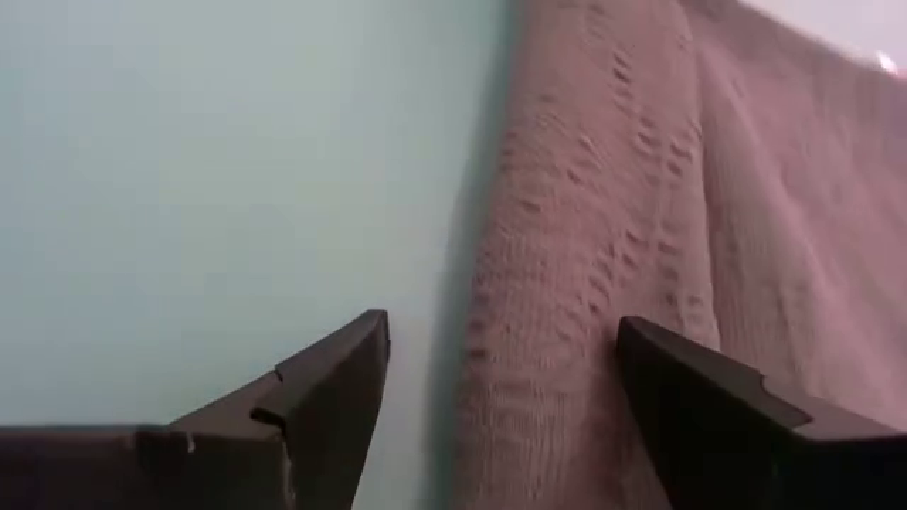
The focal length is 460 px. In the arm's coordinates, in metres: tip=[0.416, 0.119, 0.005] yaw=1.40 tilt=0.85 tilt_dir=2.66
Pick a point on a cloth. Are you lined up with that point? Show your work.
Cloth: pixel (638, 245)
Where the gripper would land if lowered straight down: (500, 335)
Gap right in the image ≈ 0.035 m
Gap up in the image ≈ 0.023 m
Image right, in the arm's axes = (cos(yaw), sin(yaw)) = (cos(1.40), sin(1.40)) = (0.170, 0.985)
Image up, in the arm's axes = (-sin(yaw), cos(yaw)) = (-0.985, 0.170)
Move = gap right × image right + gap up × image up = 0.035 × (0.170, 0.985) + 0.023 × (-0.985, 0.170) = (-0.017, 0.038) m
Goal = tip + move = (0.416, 0.119) + (-0.017, 0.038) = (0.399, 0.157) m
Length of the move = √((-0.017)² + 0.038²) = 0.042 m
Lined up (within 0.02 m)? 0.042 ≥ 0.02, so no
